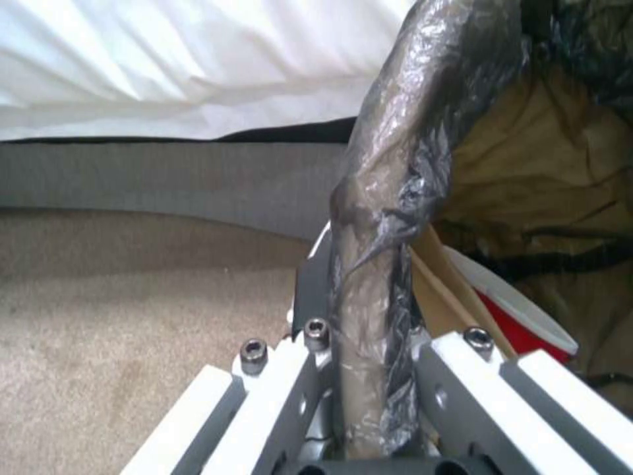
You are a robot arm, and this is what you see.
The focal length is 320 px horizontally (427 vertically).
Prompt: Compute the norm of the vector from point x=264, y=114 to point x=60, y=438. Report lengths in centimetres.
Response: That's roughly 40.7 centimetres.

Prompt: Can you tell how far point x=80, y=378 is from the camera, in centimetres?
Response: Depth: 45.0 centimetres.

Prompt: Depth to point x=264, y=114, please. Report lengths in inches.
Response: Its depth is about 12.3 inches.

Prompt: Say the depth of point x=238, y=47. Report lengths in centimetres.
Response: The camera is 26.3 centimetres from point x=238, y=47.

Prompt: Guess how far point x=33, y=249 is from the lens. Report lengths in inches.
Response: Roughly 21.3 inches.

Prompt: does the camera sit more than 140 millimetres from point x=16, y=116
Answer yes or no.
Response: Yes

